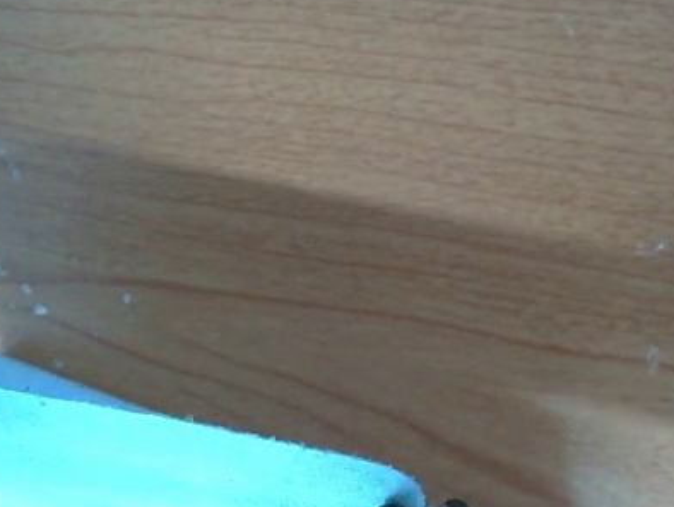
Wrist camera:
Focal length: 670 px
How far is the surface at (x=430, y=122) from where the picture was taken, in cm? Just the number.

11.9

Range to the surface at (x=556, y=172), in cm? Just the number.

11.2

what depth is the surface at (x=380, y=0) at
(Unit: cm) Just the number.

12.0

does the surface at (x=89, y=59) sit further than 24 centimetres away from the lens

no

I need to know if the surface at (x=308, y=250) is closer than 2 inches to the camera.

no

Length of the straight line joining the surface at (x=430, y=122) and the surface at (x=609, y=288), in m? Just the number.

0.043

